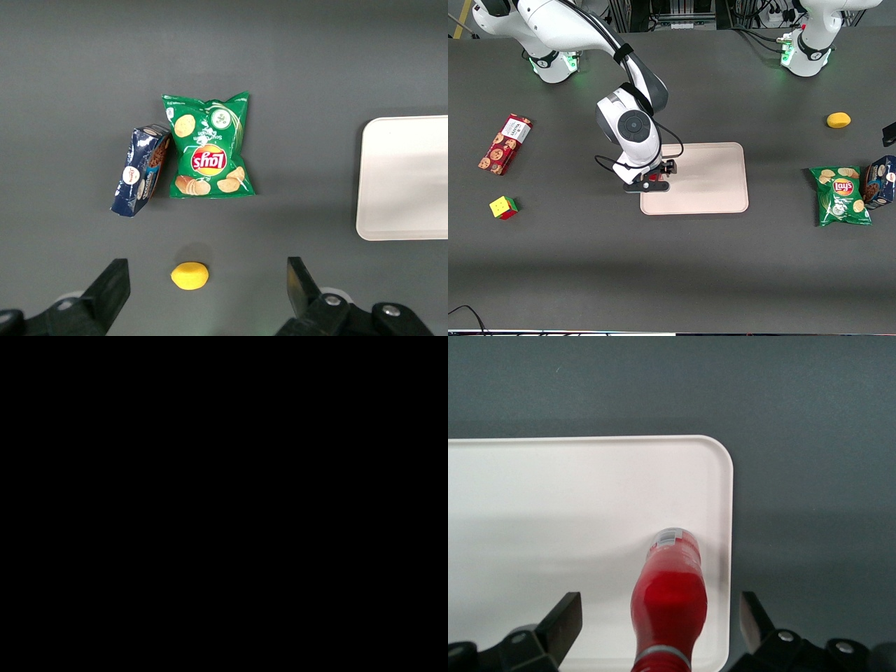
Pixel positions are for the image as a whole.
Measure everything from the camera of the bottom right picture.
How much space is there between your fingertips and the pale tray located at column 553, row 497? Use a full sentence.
The pale tray located at column 553, row 497 is located 7.2 in from the end effector's fingertips.
